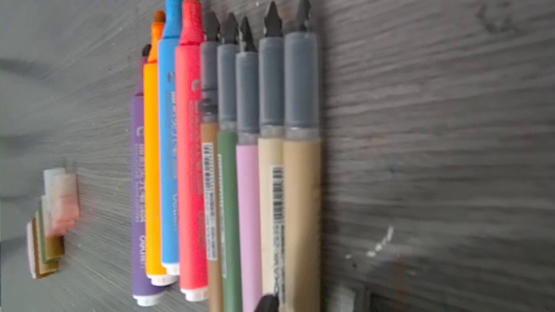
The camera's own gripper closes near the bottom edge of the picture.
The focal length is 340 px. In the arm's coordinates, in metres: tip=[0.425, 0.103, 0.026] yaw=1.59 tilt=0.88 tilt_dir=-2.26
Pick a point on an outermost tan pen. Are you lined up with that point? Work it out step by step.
Outermost tan pen: pixel (301, 205)
Spot straight below the gripper: (341, 296)
Gap right in the image ≈ -0.007 m
Gap up in the image ≈ 0.026 m
Image right, in the arm's axes = (cos(yaw), sin(yaw)) = (cos(1.59), sin(1.59)) = (-0.019, 1.000)
Image up, in the arm's axes = (-sin(yaw), cos(yaw)) = (-1.000, -0.019)
Move = gap right × image right + gap up × image up = -0.007 × (-0.019, 1.000) + 0.026 × (-1.000, -0.019) = (-0.026, -0.007) m
New position = tip + move = (0.425, 0.103) + (-0.026, -0.007) = (0.399, 0.096) m
Distance to move = √((-0.026)² + (-0.007)²) = 0.027 m
Lined up (within 0.02 m)? 0.027 ≥ 0.02, so no
